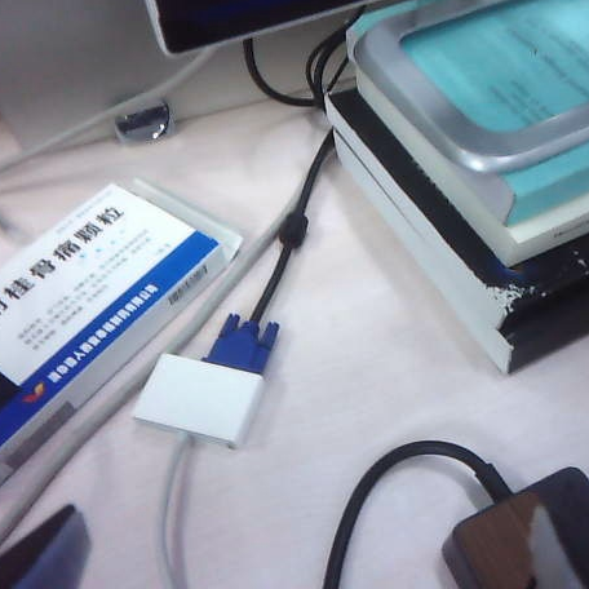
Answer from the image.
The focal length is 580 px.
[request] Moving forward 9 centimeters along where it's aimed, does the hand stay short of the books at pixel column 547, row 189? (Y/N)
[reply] Y
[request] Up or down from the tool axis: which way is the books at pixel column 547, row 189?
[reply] down
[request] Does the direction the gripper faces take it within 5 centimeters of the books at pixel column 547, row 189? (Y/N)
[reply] N
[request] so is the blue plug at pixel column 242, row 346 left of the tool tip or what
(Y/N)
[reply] Y
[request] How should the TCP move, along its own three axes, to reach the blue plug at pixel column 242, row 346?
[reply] left 6.3 centimeters, down 11.8 centimeters and forward 21.2 centimeters
